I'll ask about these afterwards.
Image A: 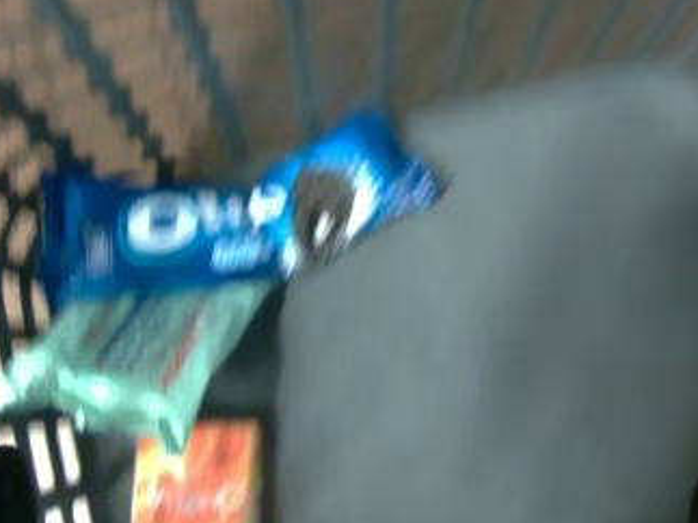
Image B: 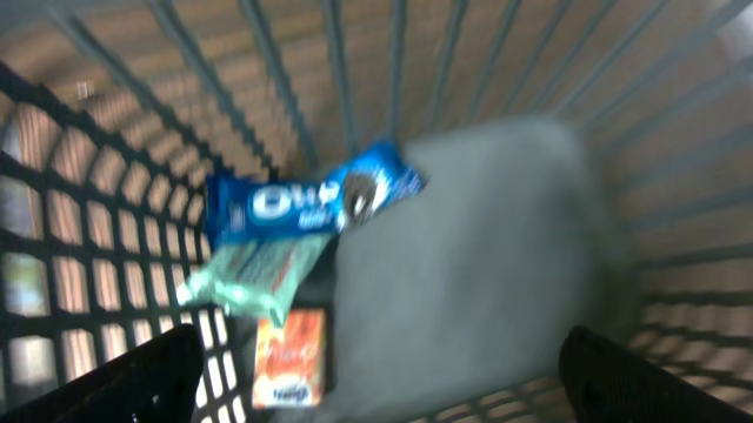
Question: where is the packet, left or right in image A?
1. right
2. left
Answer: 2

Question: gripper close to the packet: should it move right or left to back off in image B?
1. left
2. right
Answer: 2

